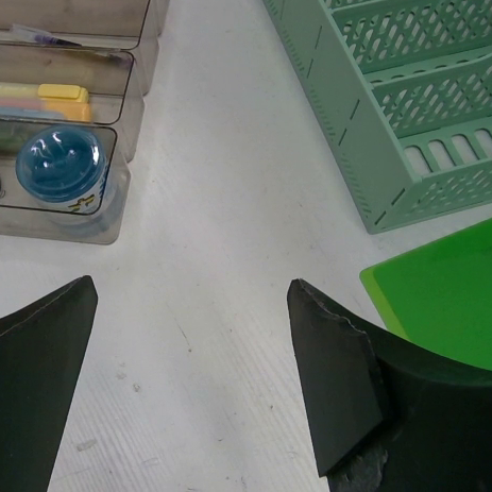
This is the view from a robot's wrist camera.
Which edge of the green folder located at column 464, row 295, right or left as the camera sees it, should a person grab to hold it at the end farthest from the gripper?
right
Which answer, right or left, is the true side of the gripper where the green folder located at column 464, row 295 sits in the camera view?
right
